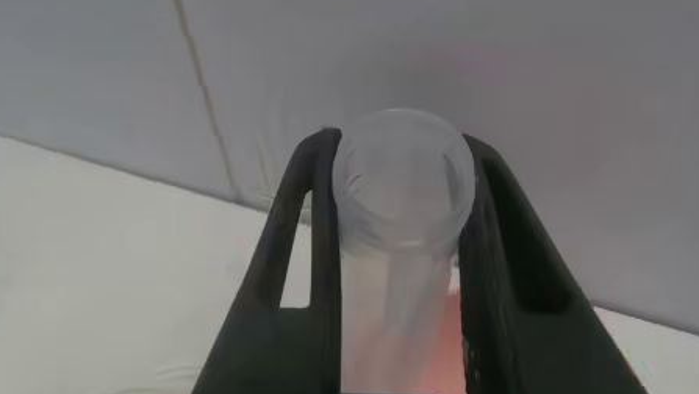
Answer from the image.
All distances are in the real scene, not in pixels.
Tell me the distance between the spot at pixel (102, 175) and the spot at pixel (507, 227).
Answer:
44.0 centimeters
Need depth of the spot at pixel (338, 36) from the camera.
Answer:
26.7 centimeters
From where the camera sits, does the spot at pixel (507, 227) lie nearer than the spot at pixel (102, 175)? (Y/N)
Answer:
Y
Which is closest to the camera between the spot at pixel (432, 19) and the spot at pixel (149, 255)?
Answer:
the spot at pixel (432, 19)
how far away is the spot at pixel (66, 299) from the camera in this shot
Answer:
36.9 centimeters
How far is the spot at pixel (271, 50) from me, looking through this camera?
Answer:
29.1 centimeters
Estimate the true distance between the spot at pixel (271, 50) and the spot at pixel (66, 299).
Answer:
23.7 centimeters
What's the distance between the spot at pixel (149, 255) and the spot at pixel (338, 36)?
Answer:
23.3 centimeters
